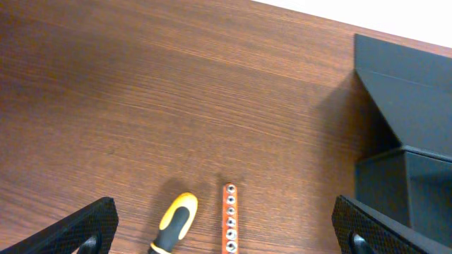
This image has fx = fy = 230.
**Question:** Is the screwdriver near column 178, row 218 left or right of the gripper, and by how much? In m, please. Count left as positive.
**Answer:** 0.05

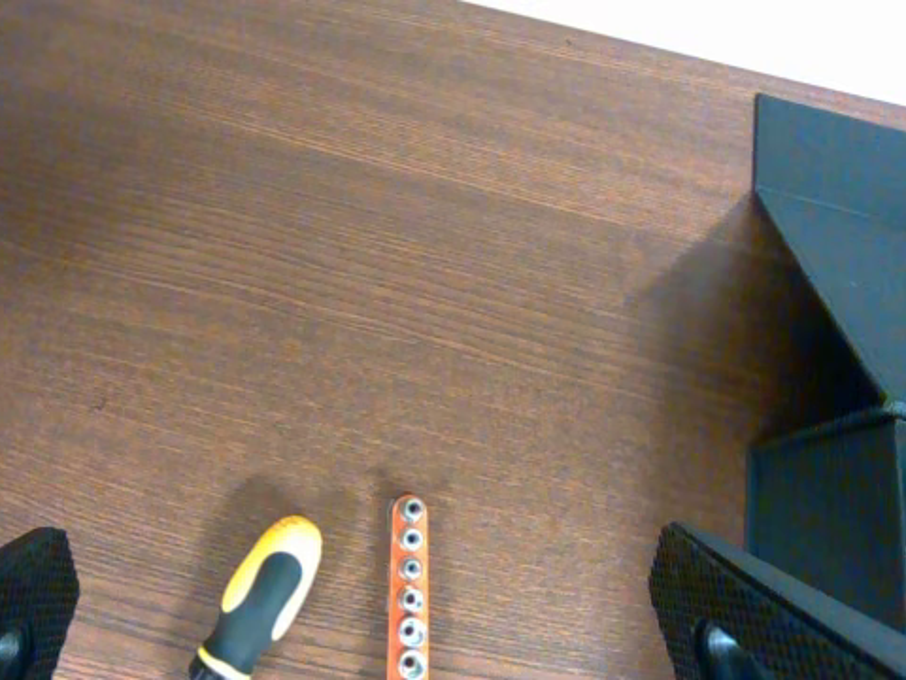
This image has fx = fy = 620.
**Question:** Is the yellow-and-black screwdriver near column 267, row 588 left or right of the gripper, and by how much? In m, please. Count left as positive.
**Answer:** 0.04

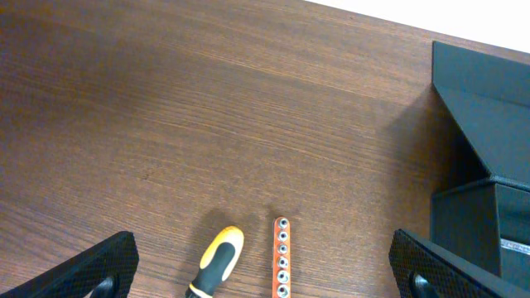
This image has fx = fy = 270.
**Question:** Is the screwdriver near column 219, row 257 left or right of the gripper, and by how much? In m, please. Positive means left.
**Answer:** 0.04

